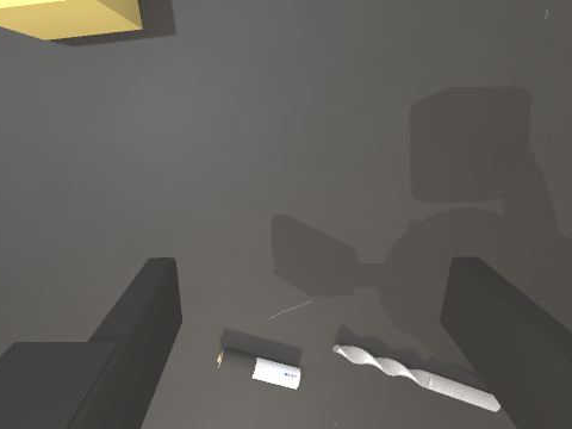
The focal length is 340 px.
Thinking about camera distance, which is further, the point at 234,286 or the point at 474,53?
the point at 234,286

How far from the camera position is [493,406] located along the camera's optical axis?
0.638 feet

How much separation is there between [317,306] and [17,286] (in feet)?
0.519

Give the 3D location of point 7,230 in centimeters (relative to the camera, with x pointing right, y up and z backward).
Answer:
(-13.9, -0.8, -16.2)

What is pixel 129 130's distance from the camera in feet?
0.495

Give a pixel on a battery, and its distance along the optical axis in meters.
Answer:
(259, 368), 0.181 meters

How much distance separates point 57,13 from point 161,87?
1.74 inches

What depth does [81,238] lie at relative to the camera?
165mm

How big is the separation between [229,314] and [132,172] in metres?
0.088

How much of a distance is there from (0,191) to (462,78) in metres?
0.218

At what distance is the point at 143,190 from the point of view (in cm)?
15.9

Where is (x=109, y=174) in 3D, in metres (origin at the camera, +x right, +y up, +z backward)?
(-0.084, 0.019, -0.156)

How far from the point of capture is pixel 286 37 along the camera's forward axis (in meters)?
0.143

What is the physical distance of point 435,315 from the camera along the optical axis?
0.608 ft

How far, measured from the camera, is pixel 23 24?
116 mm

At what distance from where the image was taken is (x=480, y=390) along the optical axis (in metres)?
0.201
